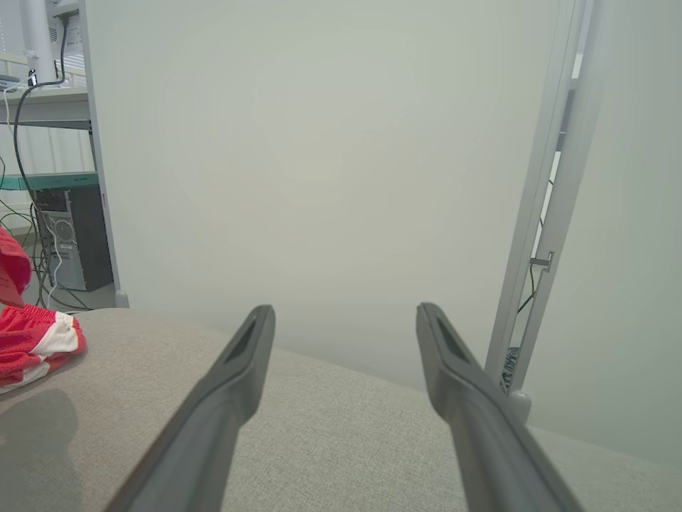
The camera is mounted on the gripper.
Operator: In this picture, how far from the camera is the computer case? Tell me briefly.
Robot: Maybe 1.212 m.
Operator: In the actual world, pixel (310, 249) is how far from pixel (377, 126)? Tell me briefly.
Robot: Estimated: 0.266 m.
